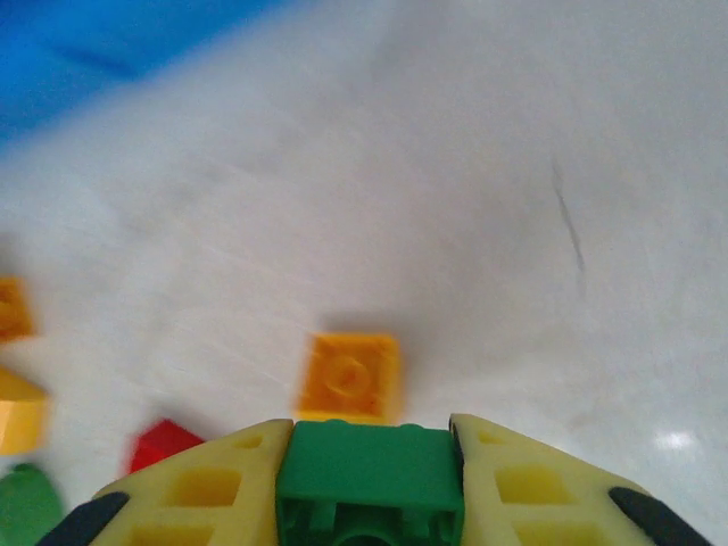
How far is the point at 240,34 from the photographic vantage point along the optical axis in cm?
16.7

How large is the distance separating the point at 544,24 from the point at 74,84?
0.190m

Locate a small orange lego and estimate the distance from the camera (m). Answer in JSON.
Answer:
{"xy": [350, 377], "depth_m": 0.155}

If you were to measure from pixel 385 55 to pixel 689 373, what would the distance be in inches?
5.74

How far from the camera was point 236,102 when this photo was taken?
0.565 ft

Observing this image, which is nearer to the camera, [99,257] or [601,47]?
[601,47]

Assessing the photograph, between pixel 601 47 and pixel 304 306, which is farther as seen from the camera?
pixel 304 306

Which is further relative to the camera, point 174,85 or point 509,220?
point 174,85

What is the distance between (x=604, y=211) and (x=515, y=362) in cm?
5.8

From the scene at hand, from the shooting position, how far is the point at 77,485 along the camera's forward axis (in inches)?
8.93

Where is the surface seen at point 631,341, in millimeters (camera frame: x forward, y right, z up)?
(145, 90, -22)

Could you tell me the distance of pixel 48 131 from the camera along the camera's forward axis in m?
0.199

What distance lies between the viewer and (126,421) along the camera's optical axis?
211 millimetres

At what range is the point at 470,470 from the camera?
67mm

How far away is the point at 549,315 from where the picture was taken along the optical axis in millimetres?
151

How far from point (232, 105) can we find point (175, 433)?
0.469 ft

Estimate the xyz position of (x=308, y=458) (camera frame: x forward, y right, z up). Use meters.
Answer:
(0.072, -0.008, -0.030)

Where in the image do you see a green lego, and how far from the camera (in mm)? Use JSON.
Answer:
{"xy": [370, 471], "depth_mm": 68}

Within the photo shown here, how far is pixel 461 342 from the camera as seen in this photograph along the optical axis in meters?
0.161
